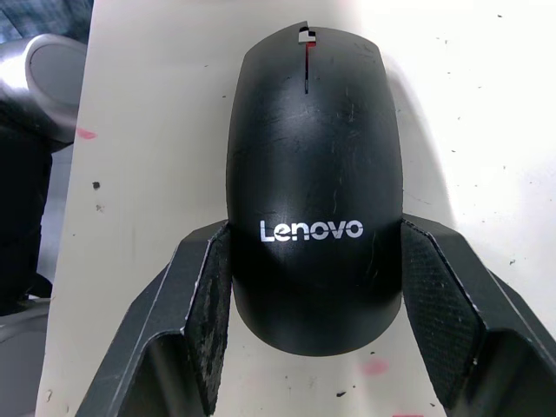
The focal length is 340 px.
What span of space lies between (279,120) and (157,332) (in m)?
0.063

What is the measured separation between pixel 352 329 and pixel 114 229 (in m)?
0.113

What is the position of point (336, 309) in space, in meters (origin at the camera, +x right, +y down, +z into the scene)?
(0.015, 0.027, 0.085)

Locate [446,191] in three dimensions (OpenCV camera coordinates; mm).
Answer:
(71, -5, 142)

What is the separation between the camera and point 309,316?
0.086 meters

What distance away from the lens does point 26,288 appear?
0.965ft

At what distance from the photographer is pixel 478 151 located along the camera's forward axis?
145 millimetres

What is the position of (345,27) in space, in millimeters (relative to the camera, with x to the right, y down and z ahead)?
(32, -84, 163)

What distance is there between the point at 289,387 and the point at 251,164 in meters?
0.087

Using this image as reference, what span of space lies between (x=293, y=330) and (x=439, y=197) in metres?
0.090

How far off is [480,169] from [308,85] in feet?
0.301

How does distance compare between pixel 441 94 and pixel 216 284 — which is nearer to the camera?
pixel 216 284

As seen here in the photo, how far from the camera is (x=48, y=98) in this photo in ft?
0.989

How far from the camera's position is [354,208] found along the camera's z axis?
8.7 cm

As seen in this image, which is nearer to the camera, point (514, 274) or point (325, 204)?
point (325, 204)

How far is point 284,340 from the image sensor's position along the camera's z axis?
90 millimetres

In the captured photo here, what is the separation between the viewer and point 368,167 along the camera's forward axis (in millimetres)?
91

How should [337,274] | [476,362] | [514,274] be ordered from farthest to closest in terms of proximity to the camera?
[514,274], [337,274], [476,362]

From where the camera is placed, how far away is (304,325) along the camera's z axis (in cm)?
8.7

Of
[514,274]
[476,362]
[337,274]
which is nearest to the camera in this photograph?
[476,362]

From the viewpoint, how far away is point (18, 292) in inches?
11.26

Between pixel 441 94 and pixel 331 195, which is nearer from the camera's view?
pixel 331 195

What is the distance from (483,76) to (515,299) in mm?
130
